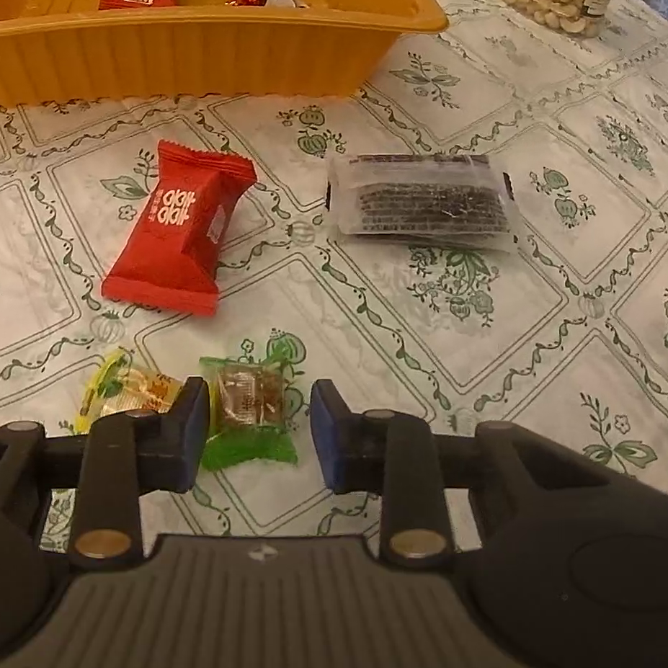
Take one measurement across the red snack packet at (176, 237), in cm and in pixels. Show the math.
Actual size ≈ 6.3 cm
Edge pixels: (154, 308), (203, 152)
Size in pixels = √((203 − 154)² + (308 − 152)²) = 164 px
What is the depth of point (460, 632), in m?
0.04
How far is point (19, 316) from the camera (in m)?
0.19
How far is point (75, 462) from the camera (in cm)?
8.9
